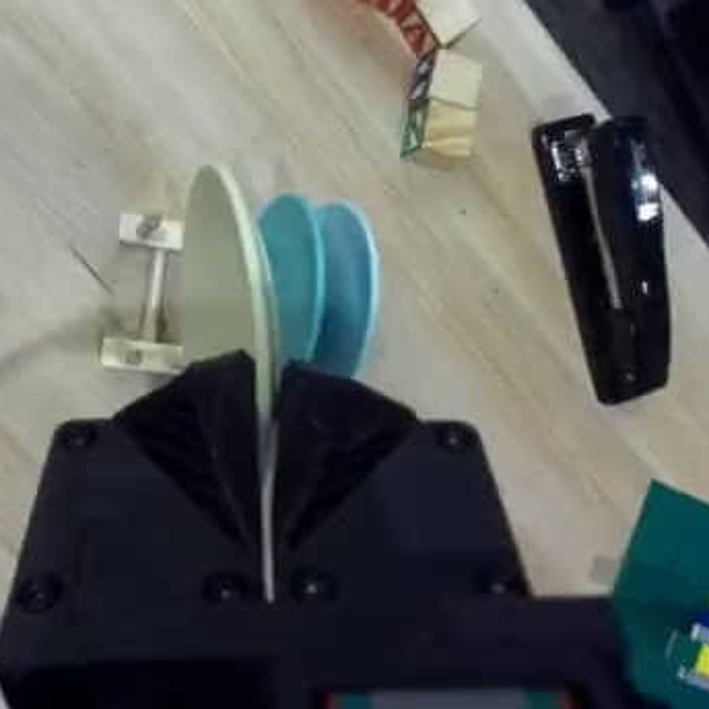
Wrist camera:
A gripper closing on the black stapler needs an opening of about 5.8 cm.
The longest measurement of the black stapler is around 17.4 cm.
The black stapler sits 44.0 cm from the camera.
